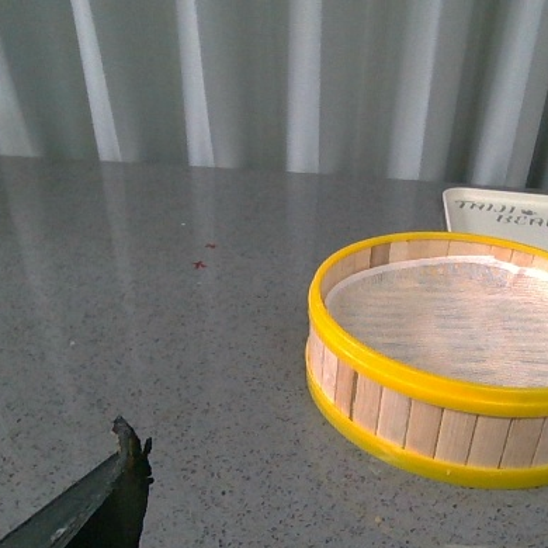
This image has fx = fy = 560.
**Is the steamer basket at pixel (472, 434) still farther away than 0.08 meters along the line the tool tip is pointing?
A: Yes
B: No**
A

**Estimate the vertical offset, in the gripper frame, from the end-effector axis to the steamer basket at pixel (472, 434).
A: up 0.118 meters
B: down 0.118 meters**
B

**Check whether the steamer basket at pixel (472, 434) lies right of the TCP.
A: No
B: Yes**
B

